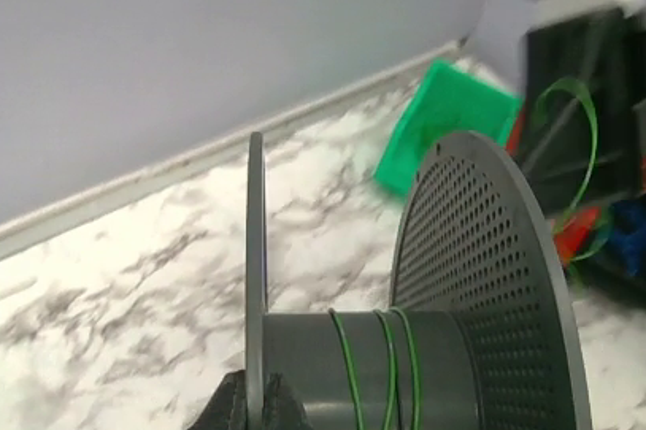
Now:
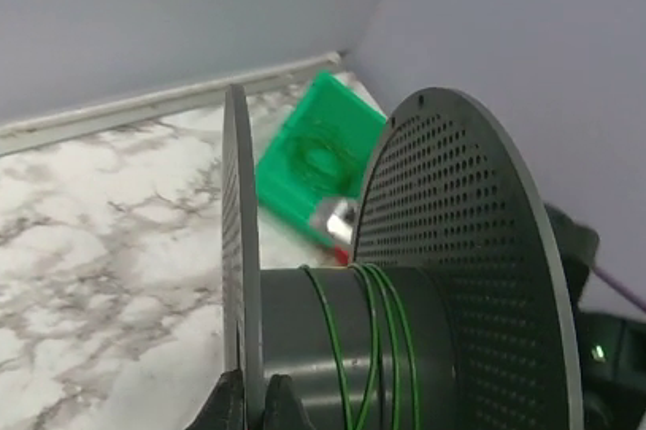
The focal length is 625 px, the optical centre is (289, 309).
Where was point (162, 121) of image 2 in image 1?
[295, 136]
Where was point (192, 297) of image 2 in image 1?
[336, 284]
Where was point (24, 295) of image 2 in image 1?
[192, 297]
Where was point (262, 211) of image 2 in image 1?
[394, 201]
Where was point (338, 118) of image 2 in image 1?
[459, 101]
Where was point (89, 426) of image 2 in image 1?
hidden
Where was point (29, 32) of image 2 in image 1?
[172, 80]
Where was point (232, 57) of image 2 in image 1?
[351, 67]
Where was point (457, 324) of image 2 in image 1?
moved
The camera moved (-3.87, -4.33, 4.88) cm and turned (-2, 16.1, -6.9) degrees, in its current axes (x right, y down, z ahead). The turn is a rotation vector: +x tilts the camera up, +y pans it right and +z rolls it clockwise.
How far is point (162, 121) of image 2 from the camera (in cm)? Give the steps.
In image 1: (295, 136)
Lens distortion: small
Corrected for the turn = (295, 136) rotated by (2, -16.1, 6.9) degrees = (138, 97)
Disparity in x = 138 - 162 = -24 px
Pixels from centre = 138 - 289 = -151 px
Depth = (focal length * move right - pixels from centre * move ahead) / disparity = (625 * (-3.87) - (-151) * 4.88) / (-24) = (-2418.75 - (-736.88)) / (-24) = -1681.87 / (-24) = 70.1 cm
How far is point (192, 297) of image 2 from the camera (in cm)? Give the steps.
In image 1: (336, 284)
Lens distortion: small
Corrected for the turn = (336, 284) rotated by (2, -16.1, 6.9) degrees = (163, 257)
Disparity in y = 257 - 297 = -40 px
Pixels from centre = 257 - 309 = -52 px
Depth = (focal length * move down - pixels from centre * move ahead) / disparity = (625 * (-4.33) - (-52) * 4.88) / (-40) = (-2706.25 - (-253.76)) / (-40) = -2452.49 / (-40) = 61.3 cm
